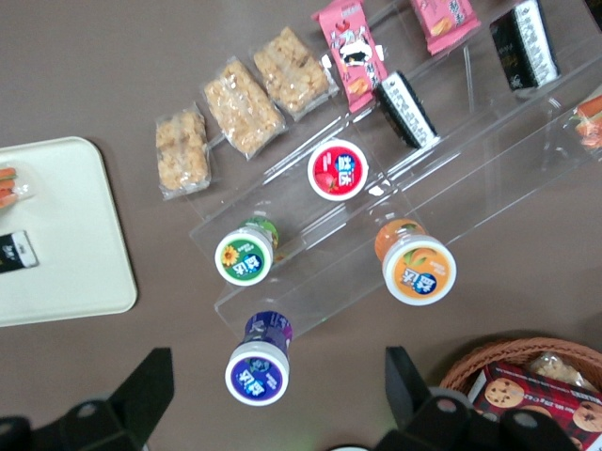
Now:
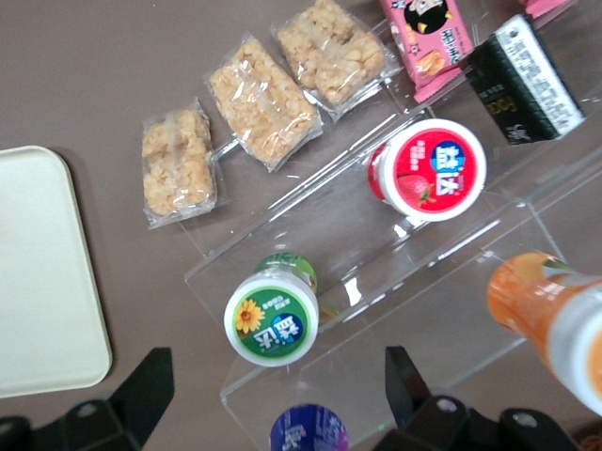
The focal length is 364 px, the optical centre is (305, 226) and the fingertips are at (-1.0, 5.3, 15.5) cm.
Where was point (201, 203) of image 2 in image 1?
[200, 182]
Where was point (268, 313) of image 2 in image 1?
[241, 253]
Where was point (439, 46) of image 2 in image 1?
[364, 74]
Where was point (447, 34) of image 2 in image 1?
[369, 66]
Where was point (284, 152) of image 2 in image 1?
[258, 146]
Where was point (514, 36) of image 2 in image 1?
[393, 85]
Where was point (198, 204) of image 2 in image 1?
[198, 183]
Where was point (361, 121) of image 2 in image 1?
[315, 122]
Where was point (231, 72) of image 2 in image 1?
[220, 85]
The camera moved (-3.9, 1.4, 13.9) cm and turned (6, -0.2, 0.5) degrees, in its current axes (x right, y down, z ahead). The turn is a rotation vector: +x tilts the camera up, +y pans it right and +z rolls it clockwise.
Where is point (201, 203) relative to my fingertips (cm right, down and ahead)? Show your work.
Same point in image 1: (200, 182)
Lens distortion: small
With the camera's turn undone = (200, 182) rotated by (-6, 0.2, -0.5) degrees = (202, 221)
Disparity in y = 221 - 203 = 18 px
Pixels from centre = 221 - 226 = -5 px
Depth = (focal length × move down - pixels from centre × move ahead) / disparity = (364 × 1.4 - (-5) × 13.9) / 18 = (509.6 - (-69.5)) / 18 = 579.1 / 18 = 32.2 cm
Right of the camera = (x - centre x) × depth / focal length = (201 - 305) × 32.2 / 364 = -9.2 cm
Down from the camera = (y - centre y) × depth / focal length = (203 - 226) × 32.2 / 364 = -2.0 cm
Offset = (right, down, depth) - fingertips = (-9.2, -2.0, 32.2) - (-1.0, 5.3, 15.5) = (-8.2, -7.3, 16.7) cm
Would closing now pinch that exact spot? no
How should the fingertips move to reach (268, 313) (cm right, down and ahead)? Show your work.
Same point in image 1: (241, 253)
Lens distortion: small
With the camera's turn undone = (241, 253) rotated by (-6, 0.2, -0.5) degrees = (242, 292)
Disparity in x = 242 - 268 = -26 px
Pixels from centre = 242 - 305 = -63 px
Depth = (focal length × move right - pixels from centre × move ahead) / disparity = (364 × (-3.9) - (-63) × 13.9) / (-26) = (-1419.6 - (-875.7)) / (-26) = -543.9 / (-26) = 20.9 cm
Right of the camera = (x - centre x) × depth / focal length = (268 - 305) × 20.9 / 364 = -2.1 cm
Down from the camera = (y - centre y) × depth / focal length = (313 - 226) × 20.9 / 364 = 5.0 cm
Offset = (right, down, depth) - fingertips = (-2.1, 5.0, 20.9) - (-1.0, 5.3, 15.5) = (-1.1, -0.3, 5.4) cm
Would closing now pinch that exact spot? no
